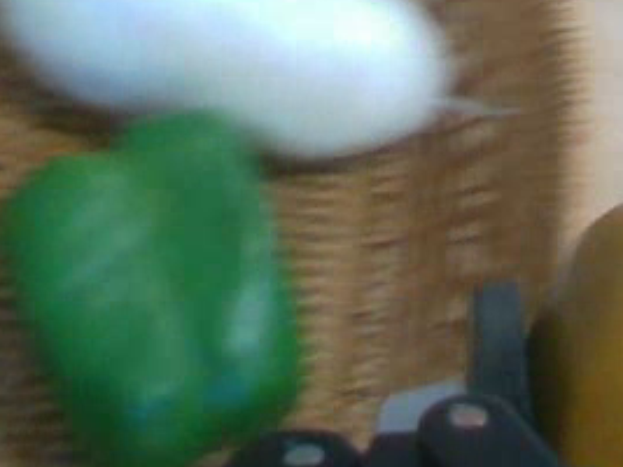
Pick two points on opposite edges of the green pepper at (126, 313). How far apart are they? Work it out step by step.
Real span ≈ 6.1 cm
Edge pixels: (35, 353), (279, 247)
Span in the image = √((279 − 35)² + (353 − 247)²) = 266 px
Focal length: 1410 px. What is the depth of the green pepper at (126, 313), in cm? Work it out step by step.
Distance from the camera = focal length × real span / span in the image = 1410 × 6.1 / 266 = 32.3 cm
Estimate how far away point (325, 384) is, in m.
0.385
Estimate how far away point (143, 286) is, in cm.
33.3
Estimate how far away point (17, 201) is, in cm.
34.4
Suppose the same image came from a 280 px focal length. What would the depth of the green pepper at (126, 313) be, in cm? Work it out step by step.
Distance from the camera = focal length × real span / span in the image = 280 × 6.1 / 266 = 6.4 cm
